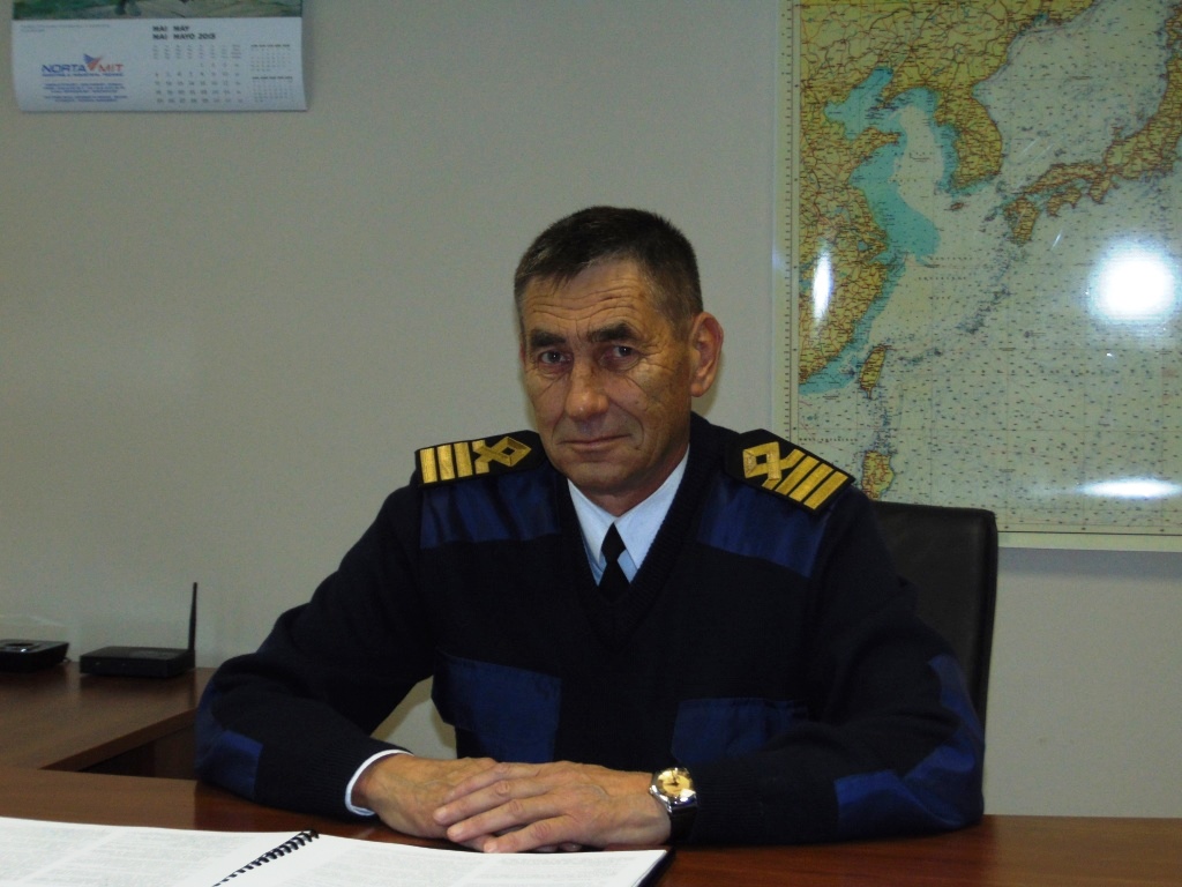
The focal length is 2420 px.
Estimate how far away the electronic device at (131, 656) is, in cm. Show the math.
Opposite edges: (80, 672), (197, 596)
True span: about 17.3 cm
Apparent span = sqrt((197 - 80)^2 + (672 - 596)^2) = 140 px
Depth = focal length * true span / apparent span = 2420 * 17.3 / 140 = 299.0 cm
